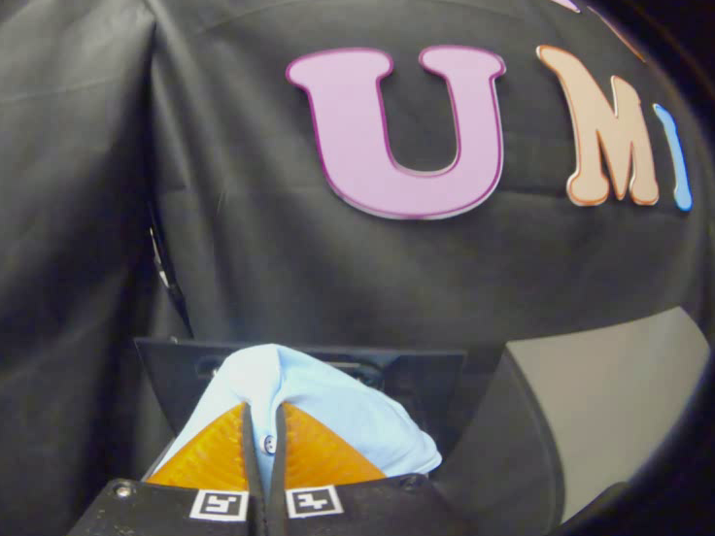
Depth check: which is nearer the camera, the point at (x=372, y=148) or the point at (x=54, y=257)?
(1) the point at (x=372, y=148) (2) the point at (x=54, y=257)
2
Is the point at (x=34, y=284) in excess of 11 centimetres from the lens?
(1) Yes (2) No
1
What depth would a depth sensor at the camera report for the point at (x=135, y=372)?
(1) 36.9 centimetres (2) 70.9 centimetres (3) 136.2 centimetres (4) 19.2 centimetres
1
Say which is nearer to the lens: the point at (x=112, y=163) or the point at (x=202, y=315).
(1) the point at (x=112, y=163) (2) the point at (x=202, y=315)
1
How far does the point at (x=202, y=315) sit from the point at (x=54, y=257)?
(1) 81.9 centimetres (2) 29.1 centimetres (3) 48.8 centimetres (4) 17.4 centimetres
2
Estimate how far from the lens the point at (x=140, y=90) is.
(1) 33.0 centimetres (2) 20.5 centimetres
1
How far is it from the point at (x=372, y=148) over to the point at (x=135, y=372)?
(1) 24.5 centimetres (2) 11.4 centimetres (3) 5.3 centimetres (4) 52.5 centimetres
4
